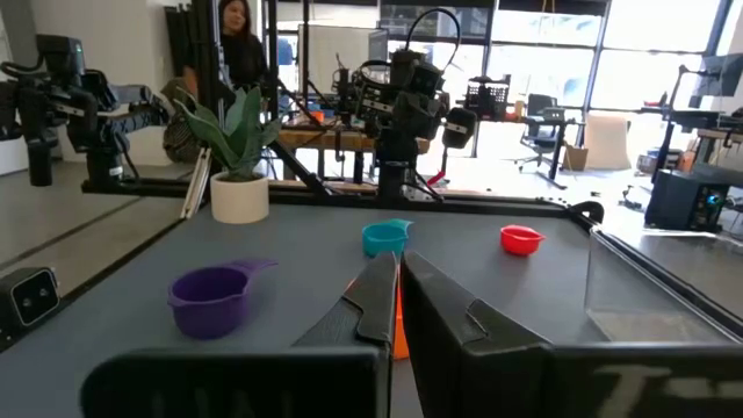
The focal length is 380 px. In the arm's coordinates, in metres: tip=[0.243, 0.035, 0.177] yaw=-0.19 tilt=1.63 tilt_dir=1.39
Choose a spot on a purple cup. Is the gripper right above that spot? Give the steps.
Purple cup: at (210, 311)
Where the gripper would land: below the picture
Error right in the picture ≈ -0.152 m
Error up in the picture ≈ 0.201 m
Picture right, in the arm's axes = (cos(yaw), sin(yaw)) = (cos(-0.19), sin(-0.19)) = (0.982, -0.189)
Picture up, in the arm's axes = (-sin(yaw), cos(yaw)) = (0.189, 0.982)
Move = error right · picture right + error up · picture up = -0.152 · (0.982, -0.189) + 0.201 · (0.189, 0.982) = (-0.111, 0.226) m
New position = tip + move = (0.243, 0.035) + (-0.111, 0.226) = (0.132, 0.261) m
Distance to move = √((-0.111)² + 0.226²) = 0.252 m
Lined up (within 0.02 m)? 0.252 ≥ 0.02, so no
